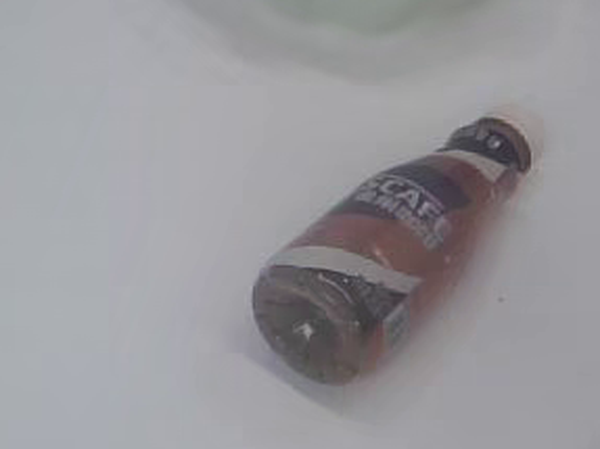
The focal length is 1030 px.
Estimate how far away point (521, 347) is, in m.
0.426
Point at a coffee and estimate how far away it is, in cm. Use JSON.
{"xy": [389, 253], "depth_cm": 38.4}
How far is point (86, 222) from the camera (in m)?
0.477
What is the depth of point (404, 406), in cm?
41.0
